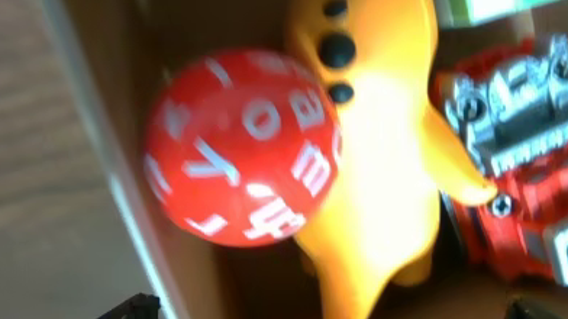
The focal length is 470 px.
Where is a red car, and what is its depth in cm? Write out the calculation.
Pixel: (549, 232)
Endpoints: (485, 53), (563, 285)
Size in pixels = √((563 - 485)² + (285 - 53)²) = 245 px
Actual size ≈ 9.2 cm
Distance = focal length × actual size / size in pixels = 470 × 9.2 / 245 = 17.6 cm
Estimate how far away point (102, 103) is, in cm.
12.3
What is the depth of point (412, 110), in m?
0.170
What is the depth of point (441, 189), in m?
0.180
